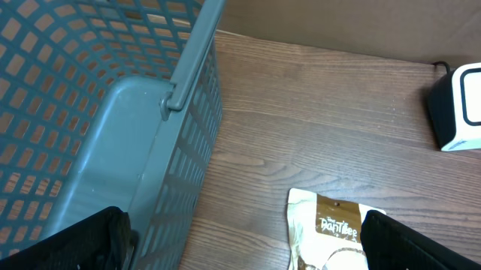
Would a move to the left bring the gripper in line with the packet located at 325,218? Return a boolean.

false

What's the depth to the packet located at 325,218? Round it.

37 centimeters

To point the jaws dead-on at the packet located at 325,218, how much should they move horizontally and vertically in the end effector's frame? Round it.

13 centimeters right, then 20 centimeters down

